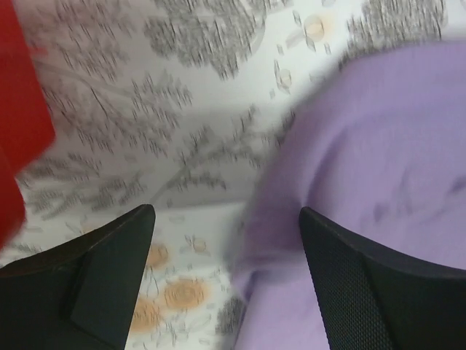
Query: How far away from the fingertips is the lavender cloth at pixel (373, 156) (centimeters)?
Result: 8.4
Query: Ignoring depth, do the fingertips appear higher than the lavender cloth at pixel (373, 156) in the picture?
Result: no
